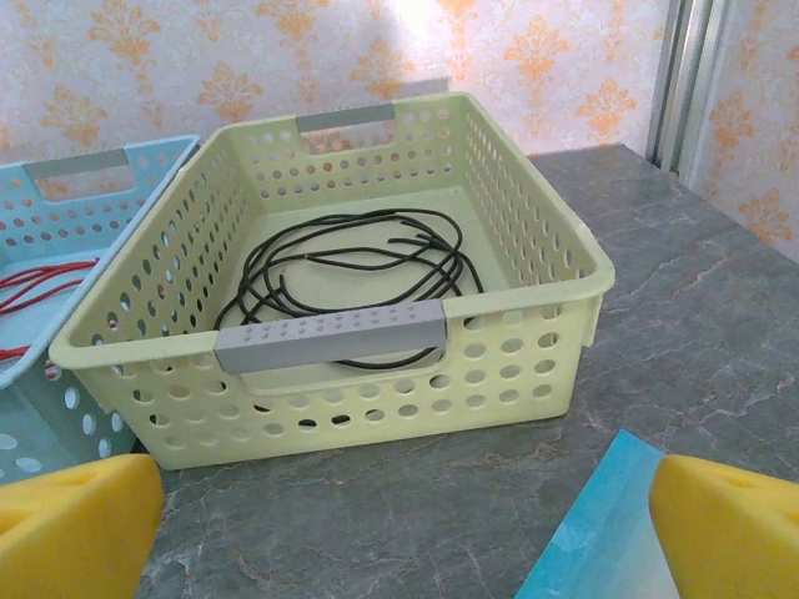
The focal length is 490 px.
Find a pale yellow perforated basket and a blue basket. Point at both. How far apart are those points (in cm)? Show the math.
Pale yellow perforated basket: pixel (140, 342), depth ≈ 17.0 cm
Blue basket: pixel (54, 427), depth ≈ 17.9 cm
Gap across the image ≈ 4.9 cm
Depth gap = 17.9 - 17.0 = 0.9 cm
Distance = √(gap across the image² + depth gap²) = √(4.9² + 0.9²) = 5.0 cm
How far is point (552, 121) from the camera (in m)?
0.49
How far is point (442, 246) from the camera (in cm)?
34.8
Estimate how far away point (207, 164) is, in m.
0.35
